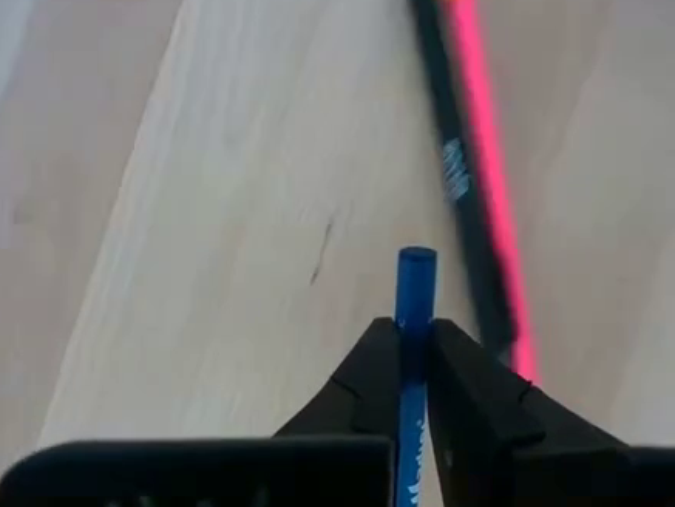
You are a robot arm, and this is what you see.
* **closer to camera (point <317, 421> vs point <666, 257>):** Point <317, 421>.
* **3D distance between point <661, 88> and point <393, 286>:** 4.6 inches.
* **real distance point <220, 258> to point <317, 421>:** 4.8 inches.
